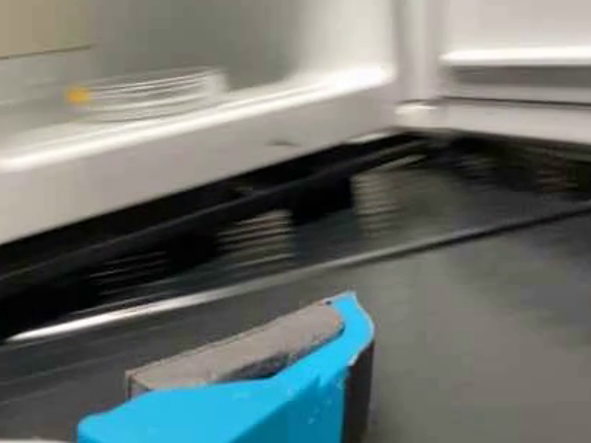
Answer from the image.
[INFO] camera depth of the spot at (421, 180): 18.1 inches
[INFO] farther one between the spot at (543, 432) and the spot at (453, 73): The spot at (453, 73)
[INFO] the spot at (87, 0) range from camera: 23.1 inches
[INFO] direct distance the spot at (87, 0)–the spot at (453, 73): 13.7 inches
